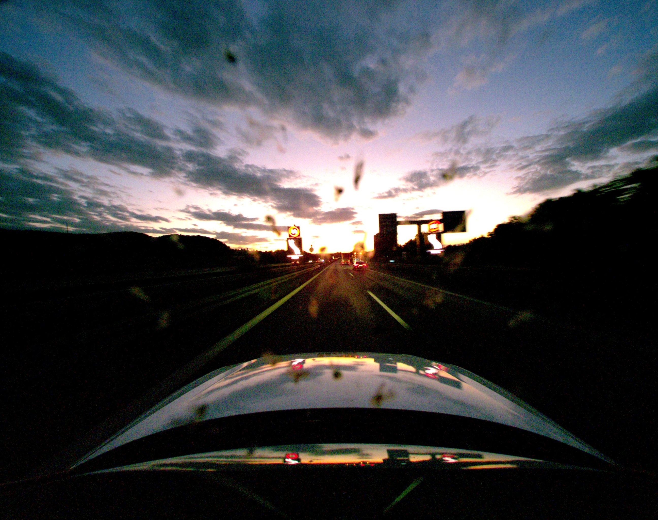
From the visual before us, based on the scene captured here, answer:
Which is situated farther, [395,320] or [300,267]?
[300,267]

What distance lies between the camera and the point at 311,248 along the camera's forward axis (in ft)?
129

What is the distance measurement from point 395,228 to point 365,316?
34.4 meters

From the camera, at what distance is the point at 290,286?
14372 millimetres

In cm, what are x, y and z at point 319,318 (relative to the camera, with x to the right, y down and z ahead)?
(-37, 156, 653)

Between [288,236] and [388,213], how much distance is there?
18.5 m

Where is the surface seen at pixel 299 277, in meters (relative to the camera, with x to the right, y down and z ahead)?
(-2.77, 1.50, 19.83)

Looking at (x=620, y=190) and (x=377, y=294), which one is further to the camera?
(x=620, y=190)

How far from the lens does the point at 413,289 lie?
12.6 m

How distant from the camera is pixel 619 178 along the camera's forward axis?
3079 cm

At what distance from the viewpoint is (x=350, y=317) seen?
658 centimetres

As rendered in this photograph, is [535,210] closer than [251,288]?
No

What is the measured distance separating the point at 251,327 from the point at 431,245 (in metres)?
25.6

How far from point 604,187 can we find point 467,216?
17490 millimetres

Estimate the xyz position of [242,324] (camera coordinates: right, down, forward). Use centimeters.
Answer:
(-225, 159, 603)

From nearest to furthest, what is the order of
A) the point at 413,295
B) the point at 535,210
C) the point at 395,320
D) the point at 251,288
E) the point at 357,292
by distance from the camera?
the point at 395,320 < the point at 251,288 < the point at 413,295 < the point at 357,292 < the point at 535,210

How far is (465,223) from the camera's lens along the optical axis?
3904 centimetres

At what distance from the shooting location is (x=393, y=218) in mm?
39354

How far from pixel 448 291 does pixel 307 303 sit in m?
7.06

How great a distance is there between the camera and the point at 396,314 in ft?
22.1

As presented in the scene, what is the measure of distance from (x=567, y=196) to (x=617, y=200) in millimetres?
13960

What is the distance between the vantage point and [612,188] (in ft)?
100

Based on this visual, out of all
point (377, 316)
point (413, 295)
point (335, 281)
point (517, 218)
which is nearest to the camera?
point (377, 316)
